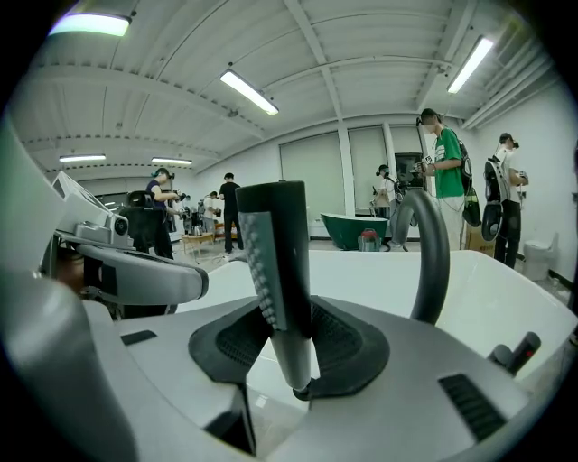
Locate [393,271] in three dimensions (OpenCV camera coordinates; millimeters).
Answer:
(520, 213, 577)

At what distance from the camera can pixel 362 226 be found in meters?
2.250

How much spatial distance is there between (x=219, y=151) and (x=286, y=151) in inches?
91.18

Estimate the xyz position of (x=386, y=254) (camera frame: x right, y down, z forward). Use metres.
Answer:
(0.556, 0.145, 0.692)

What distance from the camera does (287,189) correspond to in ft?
0.199

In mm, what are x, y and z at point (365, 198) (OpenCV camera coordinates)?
(1728, -722, 2880)

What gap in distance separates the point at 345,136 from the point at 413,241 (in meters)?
2.746

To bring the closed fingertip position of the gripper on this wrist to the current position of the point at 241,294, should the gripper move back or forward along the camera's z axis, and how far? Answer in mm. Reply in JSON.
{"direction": "forward", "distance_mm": 400}

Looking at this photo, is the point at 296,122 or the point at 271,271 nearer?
the point at 271,271

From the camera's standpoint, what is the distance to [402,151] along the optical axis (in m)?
2.258

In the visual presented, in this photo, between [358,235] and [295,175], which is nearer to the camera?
[358,235]

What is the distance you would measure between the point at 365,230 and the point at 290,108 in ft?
9.291

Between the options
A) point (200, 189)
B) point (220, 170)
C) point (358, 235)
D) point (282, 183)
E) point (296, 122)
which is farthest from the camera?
point (200, 189)

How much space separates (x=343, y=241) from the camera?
8.155 ft

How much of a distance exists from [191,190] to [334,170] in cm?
534.1

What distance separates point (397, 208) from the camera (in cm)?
214.1

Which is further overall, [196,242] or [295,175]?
[295,175]

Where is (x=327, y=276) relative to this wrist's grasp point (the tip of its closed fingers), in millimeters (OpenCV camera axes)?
(185, 177, 519)

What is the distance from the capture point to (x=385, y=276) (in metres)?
0.556

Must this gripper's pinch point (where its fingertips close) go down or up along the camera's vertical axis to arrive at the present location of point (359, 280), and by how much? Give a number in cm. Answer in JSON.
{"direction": "down", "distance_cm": 18.4}

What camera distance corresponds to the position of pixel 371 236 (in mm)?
1725

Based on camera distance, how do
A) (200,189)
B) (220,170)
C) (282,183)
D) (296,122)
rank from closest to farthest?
(282,183) → (296,122) → (220,170) → (200,189)

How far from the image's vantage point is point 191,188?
15.290 feet

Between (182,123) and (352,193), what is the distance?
407.7 cm

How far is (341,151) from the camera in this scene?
2718mm

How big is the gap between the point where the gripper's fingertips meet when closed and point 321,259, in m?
0.706

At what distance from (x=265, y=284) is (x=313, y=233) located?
3.334m
